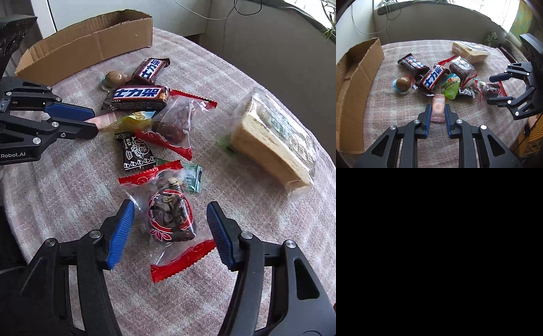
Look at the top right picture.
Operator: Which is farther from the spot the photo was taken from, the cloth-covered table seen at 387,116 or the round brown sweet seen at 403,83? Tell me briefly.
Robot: The round brown sweet, by depth.
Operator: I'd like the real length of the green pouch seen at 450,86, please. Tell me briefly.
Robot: It comes to about 4.5 cm.
